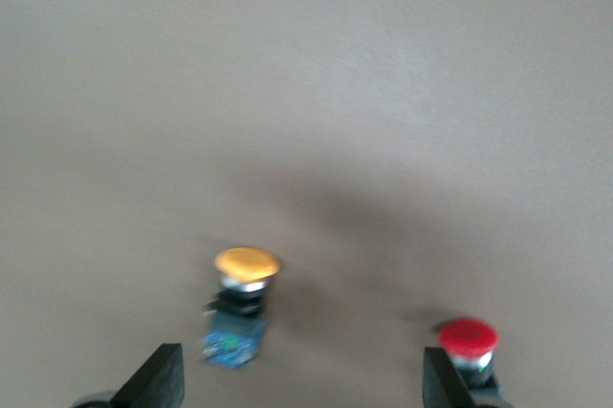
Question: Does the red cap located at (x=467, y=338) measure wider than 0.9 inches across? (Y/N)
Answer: Y

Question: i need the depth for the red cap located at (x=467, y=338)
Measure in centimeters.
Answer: ~27.7 centimeters

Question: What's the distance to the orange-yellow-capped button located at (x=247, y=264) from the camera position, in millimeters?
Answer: ~274 millimeters

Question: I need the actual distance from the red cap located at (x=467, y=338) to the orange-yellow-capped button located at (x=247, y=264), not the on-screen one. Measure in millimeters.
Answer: ~155 millimeters

